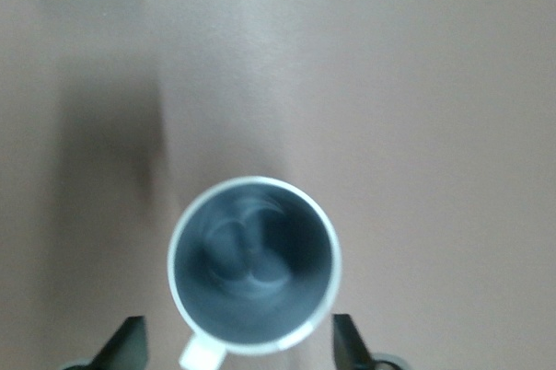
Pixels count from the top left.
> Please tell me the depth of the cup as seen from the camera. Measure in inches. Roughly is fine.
10
